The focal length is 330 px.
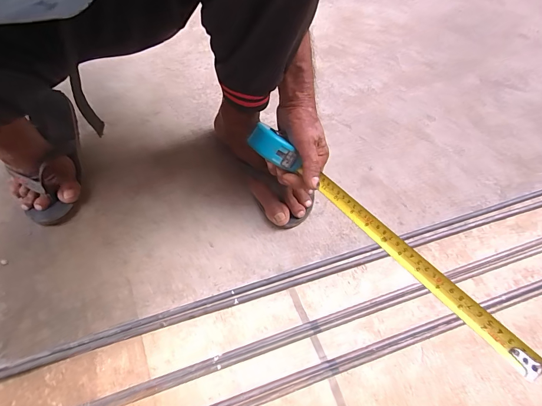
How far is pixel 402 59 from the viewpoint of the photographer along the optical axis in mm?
730

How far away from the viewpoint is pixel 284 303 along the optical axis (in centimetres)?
47.6

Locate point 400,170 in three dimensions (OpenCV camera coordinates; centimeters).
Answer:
(22.9, -5.8, 59.0)

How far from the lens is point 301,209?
519 mm

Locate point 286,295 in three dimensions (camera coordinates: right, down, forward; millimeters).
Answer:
(22, 134, 481)

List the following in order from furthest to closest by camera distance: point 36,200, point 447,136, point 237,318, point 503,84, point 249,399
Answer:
point 503,84 > point 447,136 > point 36,200 > point 237,318 > point 249,399

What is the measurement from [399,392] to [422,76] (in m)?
0.594

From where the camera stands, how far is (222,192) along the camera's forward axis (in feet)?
1.818

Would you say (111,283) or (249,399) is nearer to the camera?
(249,399)

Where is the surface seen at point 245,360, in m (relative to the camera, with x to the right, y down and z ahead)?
(-0.034, 0.210, 0.438)

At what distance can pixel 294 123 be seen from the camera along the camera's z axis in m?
0.447

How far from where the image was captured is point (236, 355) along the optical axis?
1.420 ft

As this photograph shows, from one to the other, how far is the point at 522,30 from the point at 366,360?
0.890m

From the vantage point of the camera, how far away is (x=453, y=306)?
0.327 meters

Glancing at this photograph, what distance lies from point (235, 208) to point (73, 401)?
13.30 inches

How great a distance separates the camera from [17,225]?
539 mm

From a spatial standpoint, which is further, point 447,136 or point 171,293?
point 447,136

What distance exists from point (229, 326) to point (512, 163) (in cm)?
55.7

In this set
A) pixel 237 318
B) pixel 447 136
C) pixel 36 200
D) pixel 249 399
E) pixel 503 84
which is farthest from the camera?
pixel 503 84

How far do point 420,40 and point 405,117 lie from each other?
0.265 metres

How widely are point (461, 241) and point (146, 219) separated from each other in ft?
1.647

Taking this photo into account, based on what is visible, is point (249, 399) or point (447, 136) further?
point (447, 136)

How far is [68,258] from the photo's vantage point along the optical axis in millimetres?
512
